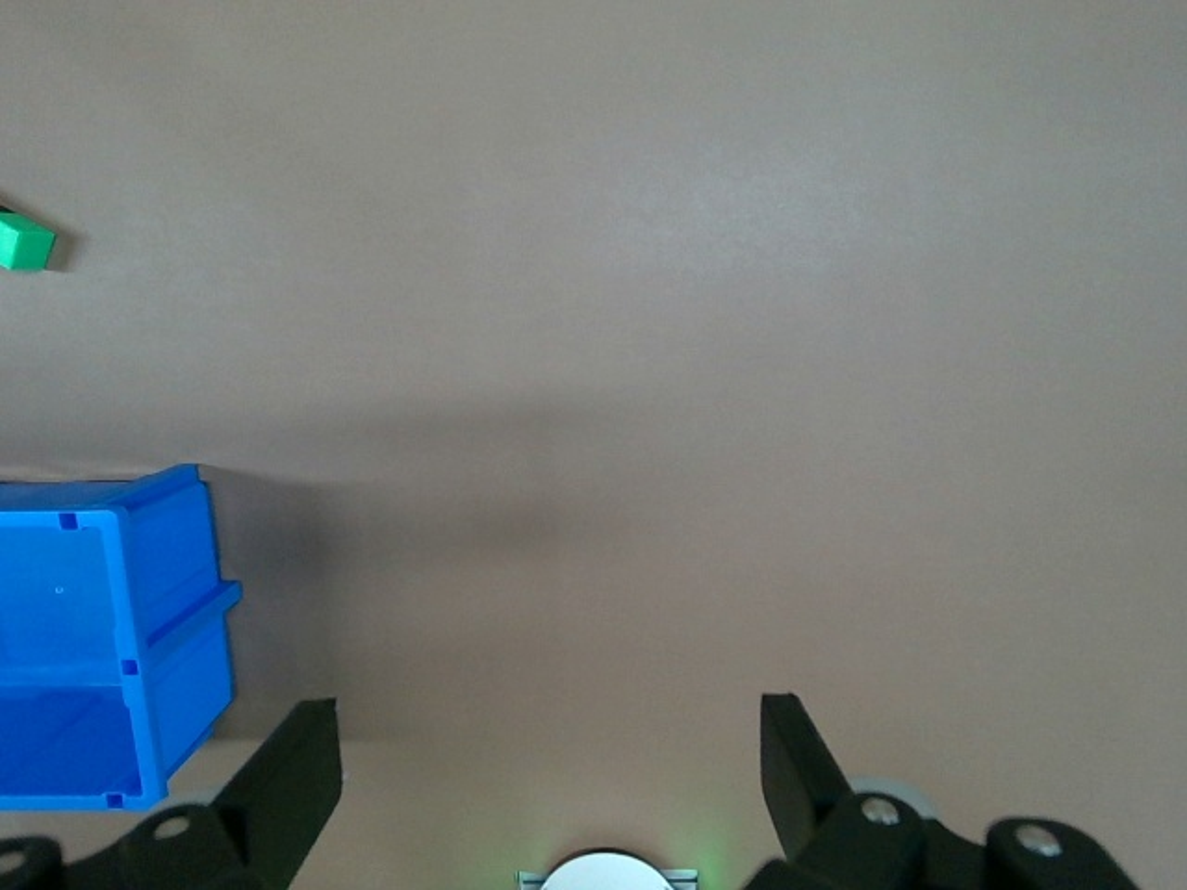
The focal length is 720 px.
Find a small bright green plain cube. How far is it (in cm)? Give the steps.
Location: (26, 241)
Edges: (27, 219), (27, 269)
Apparent span = 269 - 219 = 50 px
True span ≈ 4.1 cm
Depth = focal length * true span / apparent span = 720 * 4.1 / 50 = 59.0 cm
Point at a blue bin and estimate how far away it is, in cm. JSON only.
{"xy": [117, 601], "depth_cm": 52.8}
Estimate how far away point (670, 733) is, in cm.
69.5
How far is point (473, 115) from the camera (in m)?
0.584
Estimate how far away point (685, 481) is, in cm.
64.2
